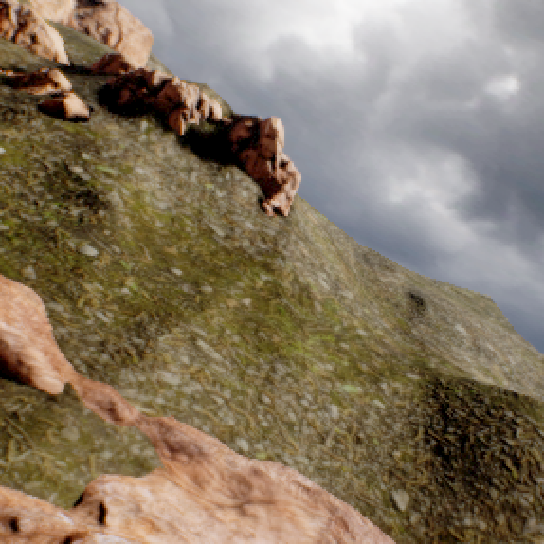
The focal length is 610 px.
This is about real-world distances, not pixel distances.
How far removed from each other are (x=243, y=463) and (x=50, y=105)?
4366 cm

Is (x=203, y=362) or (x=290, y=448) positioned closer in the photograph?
(x=290, y=448)

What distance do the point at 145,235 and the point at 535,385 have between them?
50721 mm

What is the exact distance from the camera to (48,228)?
149ft

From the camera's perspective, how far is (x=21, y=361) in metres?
30.7

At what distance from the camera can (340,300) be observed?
197ft

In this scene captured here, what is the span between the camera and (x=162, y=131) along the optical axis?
219ft

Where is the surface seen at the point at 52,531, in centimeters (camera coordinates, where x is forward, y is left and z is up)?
(2088, 718, -869)

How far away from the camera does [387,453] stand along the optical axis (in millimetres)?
38383

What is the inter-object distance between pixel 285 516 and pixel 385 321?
40.1m

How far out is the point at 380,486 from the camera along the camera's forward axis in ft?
116

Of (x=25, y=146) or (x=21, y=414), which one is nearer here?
(x=21, y=414)

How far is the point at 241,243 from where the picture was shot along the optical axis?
57.7m

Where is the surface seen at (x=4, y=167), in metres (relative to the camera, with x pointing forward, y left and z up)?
(50.26, 20.36, 7.97)

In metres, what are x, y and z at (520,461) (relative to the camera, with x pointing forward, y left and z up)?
(38.79, -16.85, -12.83)

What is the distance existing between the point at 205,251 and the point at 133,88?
2595 cm

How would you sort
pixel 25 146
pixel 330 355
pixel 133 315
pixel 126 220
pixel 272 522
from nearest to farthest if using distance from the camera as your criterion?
pixel 272 522
pixel 133 315
pixel 330 355
pixel 126 220
pixel 25 146

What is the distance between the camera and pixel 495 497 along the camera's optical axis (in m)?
36.0

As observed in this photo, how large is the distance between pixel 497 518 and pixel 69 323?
91.6ft

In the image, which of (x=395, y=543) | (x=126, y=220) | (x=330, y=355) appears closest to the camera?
(x=395, y=543)

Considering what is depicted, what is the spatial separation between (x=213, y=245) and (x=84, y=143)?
15.9 meters

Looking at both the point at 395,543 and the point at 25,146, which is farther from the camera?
the point at 25,146

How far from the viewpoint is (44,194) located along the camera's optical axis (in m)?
49.2
